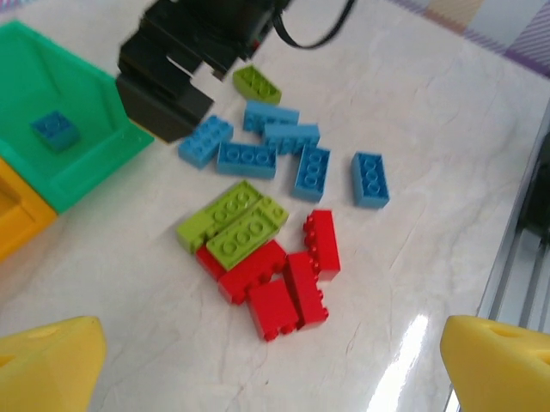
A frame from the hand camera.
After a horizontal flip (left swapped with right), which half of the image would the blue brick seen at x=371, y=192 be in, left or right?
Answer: left
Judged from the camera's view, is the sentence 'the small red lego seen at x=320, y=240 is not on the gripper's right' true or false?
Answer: false
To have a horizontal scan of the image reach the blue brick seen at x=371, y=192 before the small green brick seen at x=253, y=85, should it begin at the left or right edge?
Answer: right
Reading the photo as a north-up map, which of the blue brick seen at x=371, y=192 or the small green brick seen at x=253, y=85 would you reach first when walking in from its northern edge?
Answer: the small green brick
